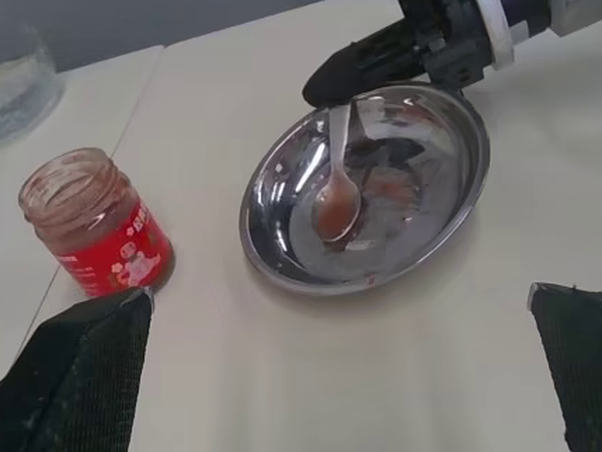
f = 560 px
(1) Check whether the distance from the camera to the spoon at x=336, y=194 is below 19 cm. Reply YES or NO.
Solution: NO
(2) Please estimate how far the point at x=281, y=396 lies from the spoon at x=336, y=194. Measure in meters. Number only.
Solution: 0.131
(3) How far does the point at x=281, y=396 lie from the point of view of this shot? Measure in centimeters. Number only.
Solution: 25.2
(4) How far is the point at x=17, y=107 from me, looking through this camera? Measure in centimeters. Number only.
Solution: 55.5
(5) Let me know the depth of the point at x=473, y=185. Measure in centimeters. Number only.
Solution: 27.9
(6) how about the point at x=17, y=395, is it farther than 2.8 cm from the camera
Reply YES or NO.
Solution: YES
